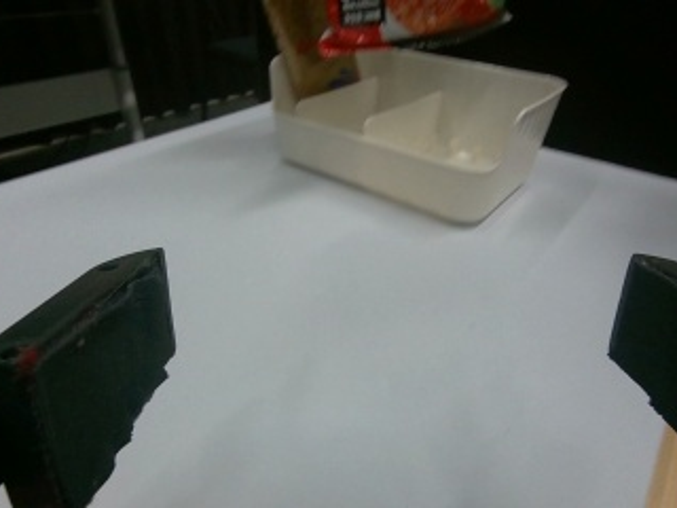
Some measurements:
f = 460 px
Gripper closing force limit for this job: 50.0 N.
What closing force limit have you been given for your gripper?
50.0 N
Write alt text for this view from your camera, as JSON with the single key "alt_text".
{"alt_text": "A robot gripper's two dark fingers in front of a white surface, with a cream divided bin holding packaged items in the background."}
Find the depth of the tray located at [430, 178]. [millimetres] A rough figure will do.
Approximately 350 mm.
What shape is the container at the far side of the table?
It is roughly rectangular with rounded corners and an open top.
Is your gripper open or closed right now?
The gripper is open, with its two fingers wide apart.
